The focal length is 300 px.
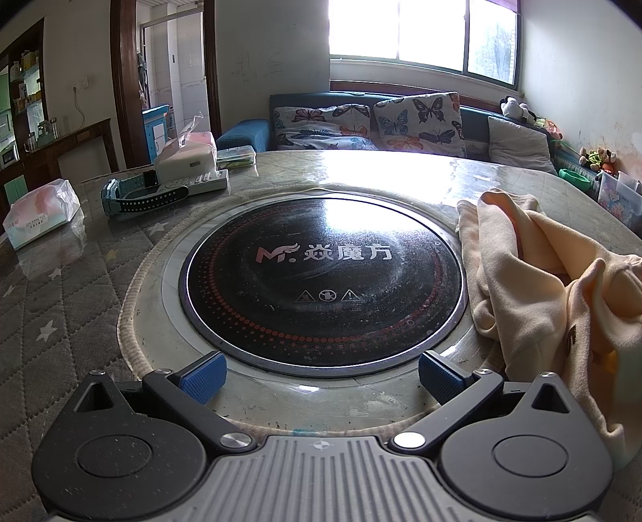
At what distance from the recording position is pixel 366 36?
1.982 metres

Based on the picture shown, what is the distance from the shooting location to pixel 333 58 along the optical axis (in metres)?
2.079

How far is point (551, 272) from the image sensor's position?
194 millimetres

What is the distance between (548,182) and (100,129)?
8.548 ft

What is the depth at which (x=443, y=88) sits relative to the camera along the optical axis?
2.175 meters

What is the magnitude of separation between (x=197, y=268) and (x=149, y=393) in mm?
165

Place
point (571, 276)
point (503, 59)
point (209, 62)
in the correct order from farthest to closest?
point (503, 59), point (209, 62), point (571, 276)

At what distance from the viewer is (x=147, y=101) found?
281.8cm

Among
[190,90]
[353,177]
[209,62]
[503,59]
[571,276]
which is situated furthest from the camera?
[190,90]

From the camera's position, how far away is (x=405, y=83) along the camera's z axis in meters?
2.160

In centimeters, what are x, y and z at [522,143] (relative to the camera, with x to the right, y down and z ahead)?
(147.6, -103.8, 166.9)

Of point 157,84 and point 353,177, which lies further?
point 157,84

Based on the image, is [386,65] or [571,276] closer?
[571,276]

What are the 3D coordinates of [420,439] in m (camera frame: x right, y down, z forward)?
(0.023, 0.037, 0.062)

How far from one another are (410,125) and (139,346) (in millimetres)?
1944

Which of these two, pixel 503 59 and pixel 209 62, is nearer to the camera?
pixel 209 62

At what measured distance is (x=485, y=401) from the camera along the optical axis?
0.074 meters

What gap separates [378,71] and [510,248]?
2.693 meters

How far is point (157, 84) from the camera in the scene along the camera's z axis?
292.4 centimetres

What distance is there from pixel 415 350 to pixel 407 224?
15.8 centimetres

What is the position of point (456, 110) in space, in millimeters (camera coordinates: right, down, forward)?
(894, -1160, 1614)

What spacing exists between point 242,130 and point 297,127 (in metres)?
0.402

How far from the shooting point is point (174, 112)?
3.253 metres
